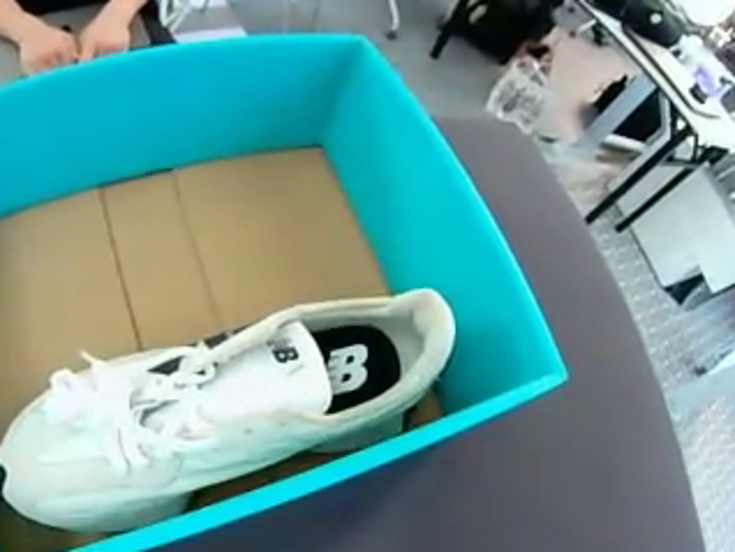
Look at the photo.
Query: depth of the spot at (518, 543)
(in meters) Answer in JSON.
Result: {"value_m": 0.351}
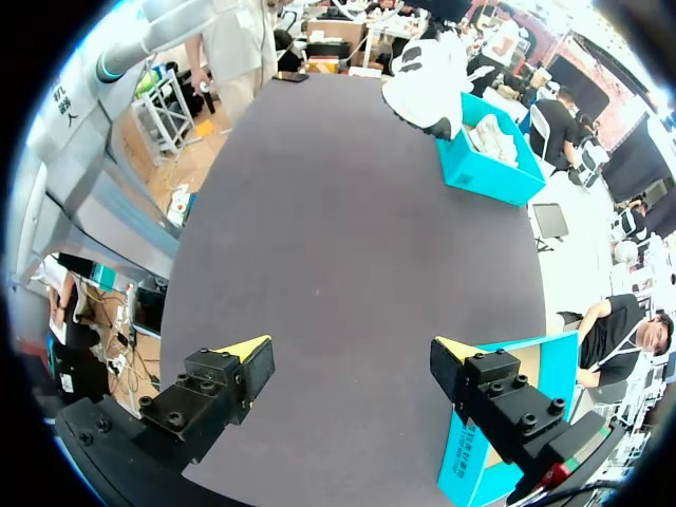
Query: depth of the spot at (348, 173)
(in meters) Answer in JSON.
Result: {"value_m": 0.511}
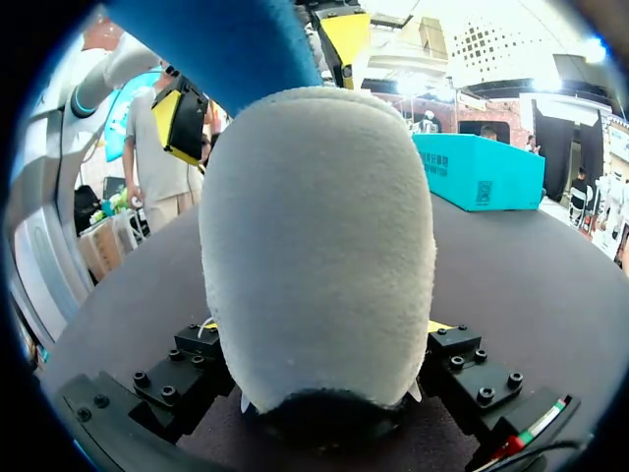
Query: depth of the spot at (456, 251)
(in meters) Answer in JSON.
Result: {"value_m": 0.205}
